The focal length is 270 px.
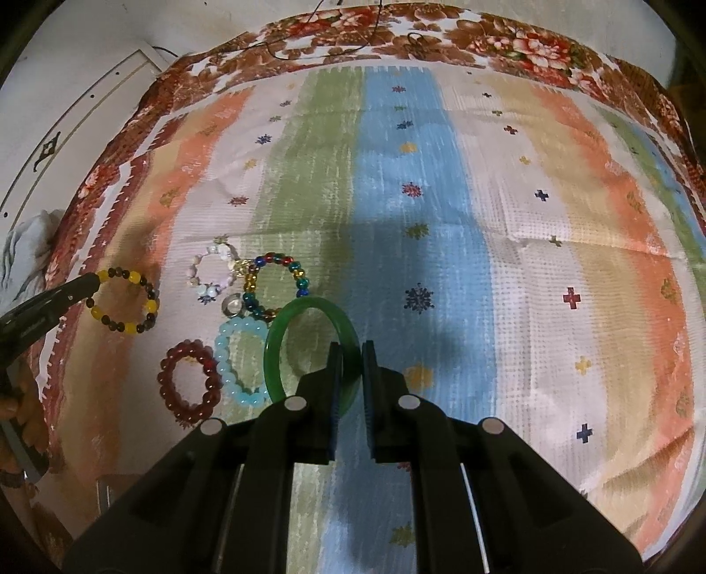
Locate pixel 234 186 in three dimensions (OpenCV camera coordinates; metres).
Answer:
(-0.143, -0.120, 0.291)

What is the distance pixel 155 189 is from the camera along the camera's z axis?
0.328 metres

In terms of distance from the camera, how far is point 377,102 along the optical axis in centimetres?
33.0

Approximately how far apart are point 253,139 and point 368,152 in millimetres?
179

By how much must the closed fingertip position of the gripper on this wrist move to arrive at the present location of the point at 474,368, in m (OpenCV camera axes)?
(0.086, 0.023, 0.045)

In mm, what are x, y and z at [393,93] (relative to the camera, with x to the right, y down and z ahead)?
(62, -296, 338)

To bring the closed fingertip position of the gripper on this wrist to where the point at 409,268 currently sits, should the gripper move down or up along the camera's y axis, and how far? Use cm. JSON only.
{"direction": "up", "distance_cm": 5.1}

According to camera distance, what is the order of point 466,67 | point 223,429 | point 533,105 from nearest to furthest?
point 223,429 → point 533,105 → point 466,67

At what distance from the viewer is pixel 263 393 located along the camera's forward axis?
18.8 centimetres

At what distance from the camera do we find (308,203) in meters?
0.260

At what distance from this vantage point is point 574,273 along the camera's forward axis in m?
0.188

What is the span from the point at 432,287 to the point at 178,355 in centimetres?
23.2

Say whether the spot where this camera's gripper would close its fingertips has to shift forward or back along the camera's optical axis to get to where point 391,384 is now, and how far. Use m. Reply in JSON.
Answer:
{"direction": "back", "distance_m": 0.043}

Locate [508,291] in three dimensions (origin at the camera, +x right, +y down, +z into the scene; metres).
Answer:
(0.125, 0.005, 0.193)

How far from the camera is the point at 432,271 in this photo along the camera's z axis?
0.209 m

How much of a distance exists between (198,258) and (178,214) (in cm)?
9.4

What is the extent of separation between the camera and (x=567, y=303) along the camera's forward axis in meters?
0.179

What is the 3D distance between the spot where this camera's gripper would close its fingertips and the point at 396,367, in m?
0.066

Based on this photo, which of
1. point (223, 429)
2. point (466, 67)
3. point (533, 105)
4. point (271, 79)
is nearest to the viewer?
point (223, 429)

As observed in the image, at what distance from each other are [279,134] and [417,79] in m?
0.255

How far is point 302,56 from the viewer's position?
468 millimetres

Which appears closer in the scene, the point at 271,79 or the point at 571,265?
the point at 571,265

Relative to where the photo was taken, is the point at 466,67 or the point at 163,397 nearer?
the point at 163,397

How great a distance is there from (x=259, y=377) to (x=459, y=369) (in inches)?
5.90

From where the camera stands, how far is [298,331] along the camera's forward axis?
0.676ft

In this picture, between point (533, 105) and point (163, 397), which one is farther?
point (533, 105)

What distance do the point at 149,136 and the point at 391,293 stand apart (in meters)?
0.690
